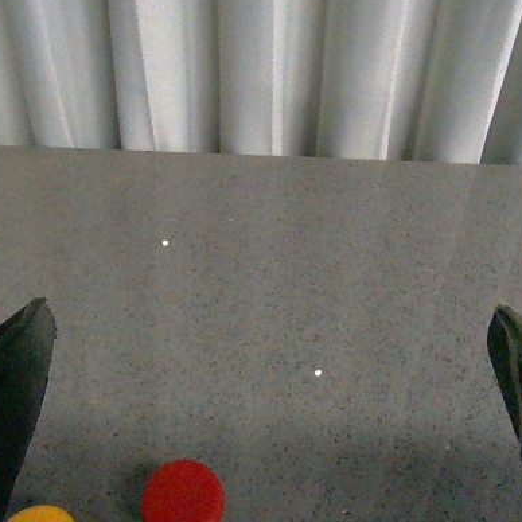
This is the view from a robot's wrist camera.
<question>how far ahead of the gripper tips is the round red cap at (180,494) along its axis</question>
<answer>67 millimeters</answer>
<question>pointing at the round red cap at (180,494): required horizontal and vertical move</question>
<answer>left by 25 millimeters, down by 164 millimeters</answer>
